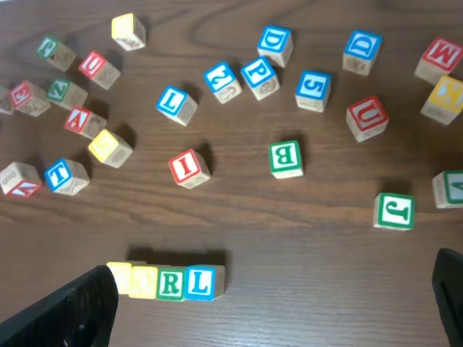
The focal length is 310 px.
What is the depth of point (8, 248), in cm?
39.0
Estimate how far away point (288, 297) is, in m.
0.310
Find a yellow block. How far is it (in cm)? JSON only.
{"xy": [451, 93], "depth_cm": 29.3}
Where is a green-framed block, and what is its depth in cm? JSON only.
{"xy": [395, 205], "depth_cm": 28.0}
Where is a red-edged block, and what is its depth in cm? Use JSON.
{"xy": [445, 52], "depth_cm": 30.3}
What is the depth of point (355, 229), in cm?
31.1
